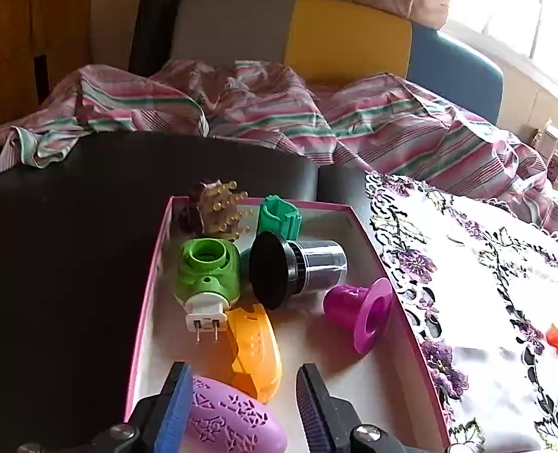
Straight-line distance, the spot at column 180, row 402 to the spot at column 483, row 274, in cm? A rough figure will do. 41
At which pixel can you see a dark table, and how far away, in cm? column 10, row 286, 22 cm
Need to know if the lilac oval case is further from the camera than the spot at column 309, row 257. no
